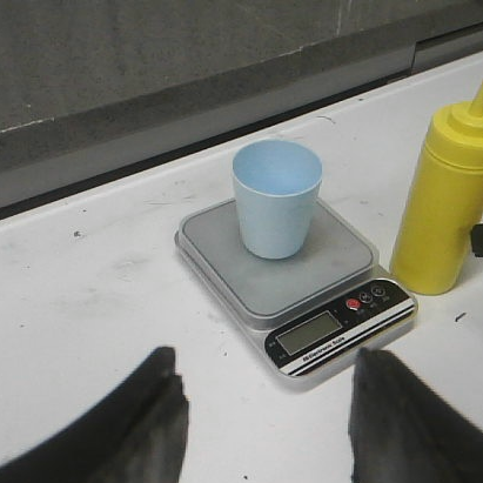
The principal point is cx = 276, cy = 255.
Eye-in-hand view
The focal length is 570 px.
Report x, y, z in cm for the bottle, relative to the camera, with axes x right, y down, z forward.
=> (14.1, -8.8, 42.2)
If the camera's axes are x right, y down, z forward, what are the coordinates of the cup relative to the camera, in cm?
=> (0.1, -7.2, 50.0)
